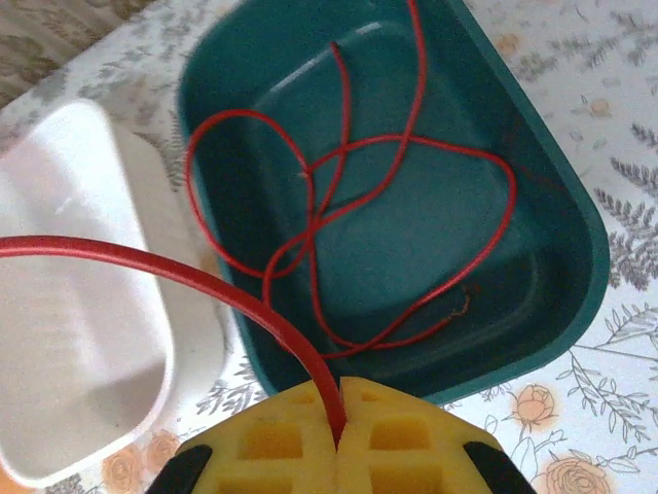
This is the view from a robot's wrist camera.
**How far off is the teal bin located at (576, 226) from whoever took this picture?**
roughly 161 millimeters

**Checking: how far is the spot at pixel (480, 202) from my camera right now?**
roughly 225 millimeters

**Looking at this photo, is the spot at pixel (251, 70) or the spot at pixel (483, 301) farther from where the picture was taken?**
the spot at pixel (251, 70)

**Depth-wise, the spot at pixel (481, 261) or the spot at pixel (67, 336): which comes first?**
the spot at pixel (481, 261)

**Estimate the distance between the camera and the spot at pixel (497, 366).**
roughly 159 millimeters

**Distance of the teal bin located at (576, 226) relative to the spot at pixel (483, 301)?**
roughly 68 millimeters

